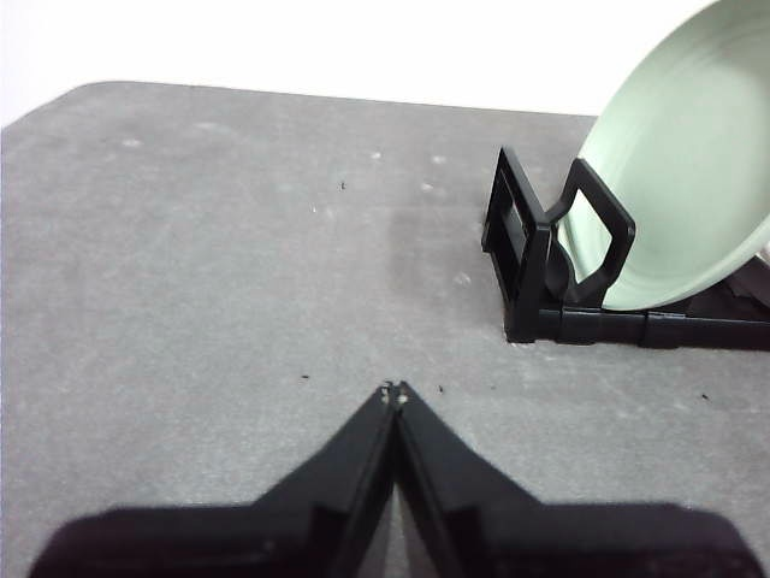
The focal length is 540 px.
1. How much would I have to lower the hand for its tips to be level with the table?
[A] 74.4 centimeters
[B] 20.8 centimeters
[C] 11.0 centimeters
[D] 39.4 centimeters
C
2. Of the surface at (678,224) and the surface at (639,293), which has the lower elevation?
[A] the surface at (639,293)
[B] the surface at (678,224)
A
